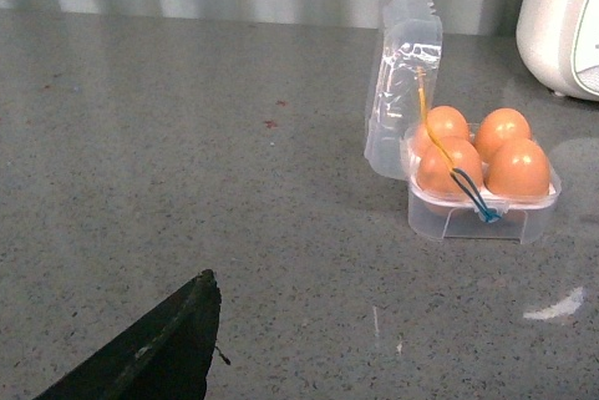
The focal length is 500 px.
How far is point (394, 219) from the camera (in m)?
0.35
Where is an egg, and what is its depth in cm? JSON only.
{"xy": [519, 170], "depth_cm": 31.3}
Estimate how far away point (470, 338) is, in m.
0.26
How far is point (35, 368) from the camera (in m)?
0.23
